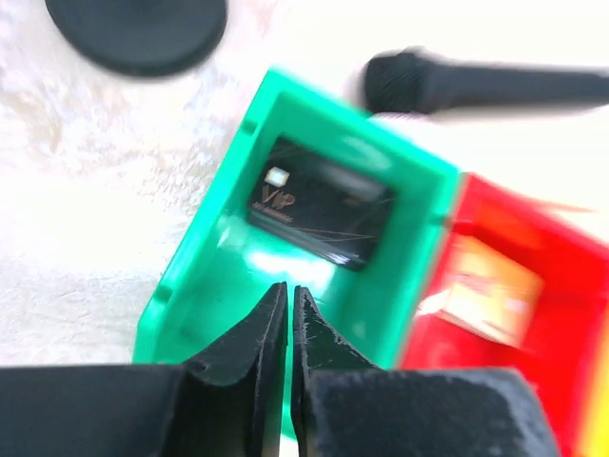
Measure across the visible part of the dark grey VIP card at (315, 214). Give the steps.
Physical size ≈ 5.8 cm
Edges: (301, 246), (339, 164)
Size in pixels = √((339 − 301)² + (246 − 164)²) = 90 px
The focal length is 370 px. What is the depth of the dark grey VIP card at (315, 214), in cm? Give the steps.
Distance = focal length × physical size ÷ size in pixels = 370 × 5.8 ÷ 90 = 23.8 cm
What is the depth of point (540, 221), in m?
0.21
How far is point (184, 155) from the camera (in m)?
0.25
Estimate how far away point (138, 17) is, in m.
0.24
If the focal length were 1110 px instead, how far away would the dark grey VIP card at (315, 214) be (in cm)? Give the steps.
Distance = focal length × physical size ÷ size in pixels = 1110 × 5.8 ÷ 90 = 71.5 cm
